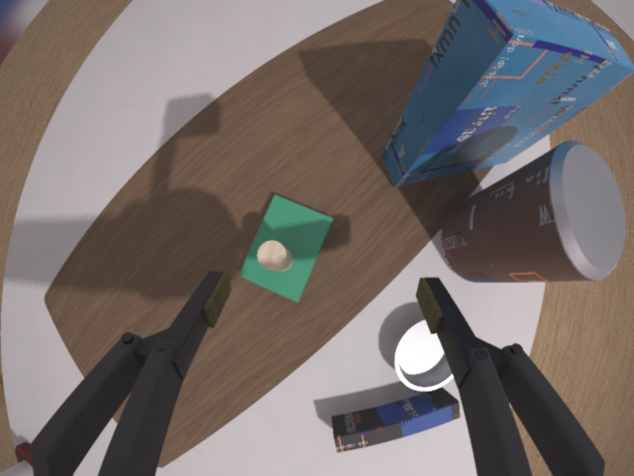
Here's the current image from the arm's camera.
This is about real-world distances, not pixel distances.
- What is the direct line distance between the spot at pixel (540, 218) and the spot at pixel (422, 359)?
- 13.5 cm
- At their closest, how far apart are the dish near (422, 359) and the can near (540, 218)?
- 3.5 cm
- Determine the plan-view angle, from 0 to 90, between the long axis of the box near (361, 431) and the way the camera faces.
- 81°
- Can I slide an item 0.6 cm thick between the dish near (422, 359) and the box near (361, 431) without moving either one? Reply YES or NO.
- YES
